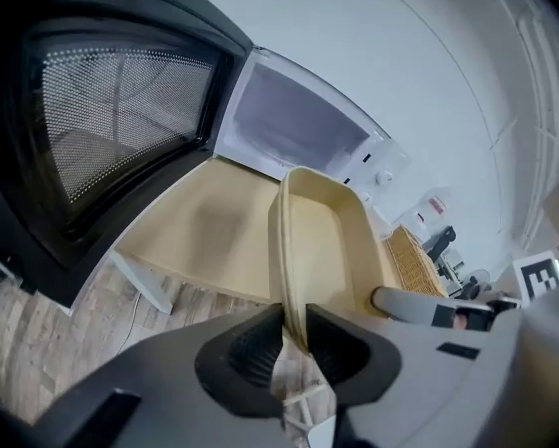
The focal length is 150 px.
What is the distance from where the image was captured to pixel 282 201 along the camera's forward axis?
0.435 ft

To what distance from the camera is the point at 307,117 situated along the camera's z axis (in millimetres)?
281

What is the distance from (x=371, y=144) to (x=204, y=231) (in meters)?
0.397

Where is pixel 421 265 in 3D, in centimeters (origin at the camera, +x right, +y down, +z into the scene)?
(44.6, 13.1, 34.9)

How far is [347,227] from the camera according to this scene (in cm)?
18.5

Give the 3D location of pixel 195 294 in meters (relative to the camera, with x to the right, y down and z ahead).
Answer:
(-0.501, 0.410, 0.790)

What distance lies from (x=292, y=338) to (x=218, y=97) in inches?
13.85

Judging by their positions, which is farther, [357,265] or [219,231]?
[219,231]

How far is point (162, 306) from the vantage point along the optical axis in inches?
19.98

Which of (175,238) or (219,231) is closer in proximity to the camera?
(175,238)

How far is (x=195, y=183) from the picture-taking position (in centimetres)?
26.6

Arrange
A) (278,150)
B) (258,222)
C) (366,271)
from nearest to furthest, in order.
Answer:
1. (366,271)
2. (258,222)
3. (278,150)

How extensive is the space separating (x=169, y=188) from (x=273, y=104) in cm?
25.6

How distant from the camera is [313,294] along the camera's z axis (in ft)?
0.462

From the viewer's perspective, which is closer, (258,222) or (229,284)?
(229,284)

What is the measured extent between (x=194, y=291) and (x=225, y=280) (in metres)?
0.820

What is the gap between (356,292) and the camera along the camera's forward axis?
151 mm

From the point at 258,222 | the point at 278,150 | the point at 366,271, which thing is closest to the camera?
the point at 366,271

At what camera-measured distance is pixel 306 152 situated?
34.1cm

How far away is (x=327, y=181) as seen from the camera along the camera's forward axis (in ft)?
0.552

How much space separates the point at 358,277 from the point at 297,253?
0.080m

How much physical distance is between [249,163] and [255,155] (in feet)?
0.081

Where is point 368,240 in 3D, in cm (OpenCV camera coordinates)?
(10.5, 1.9, 16.0)
